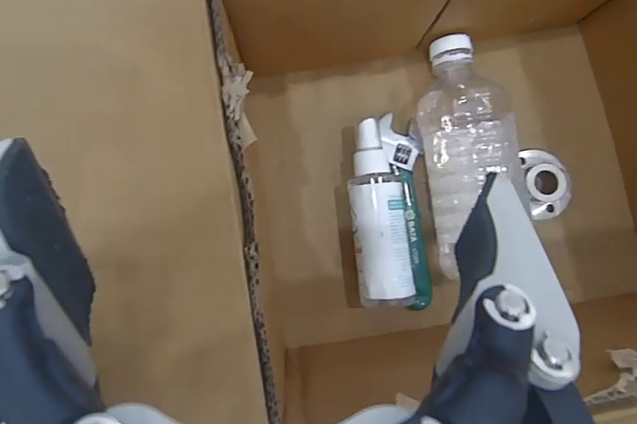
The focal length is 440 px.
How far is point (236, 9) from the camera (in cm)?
24.5
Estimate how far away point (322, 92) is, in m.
0.36
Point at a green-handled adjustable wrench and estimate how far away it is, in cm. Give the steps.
Position in the image: (417, 255)
Edges: (399, 133), (428, 306)
Size in pixels = sqrt((428 - 399)^2 + (306 - 133)^2) = 175 px
Physical size: about 13.0 cm
Distance from the camera = focal length * physical size / size in pixels = 440 * 13.0 / 175 = 32.7 cm
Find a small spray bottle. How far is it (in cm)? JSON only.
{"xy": [378, 236], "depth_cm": 31.3}
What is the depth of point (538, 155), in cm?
33.5
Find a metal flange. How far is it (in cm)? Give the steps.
Position in the image: (544, 187)
Edges: (539, 150), (555, 218)
Size in pixels = sqrt((555 - 539)^2 + (218 - 150)^2) = 70 px
Physical size: about 5.3 cm
Distance from the camera = focal length * physical size / size in pixels = 440 * 5.3 / 70 = 33.3 cm
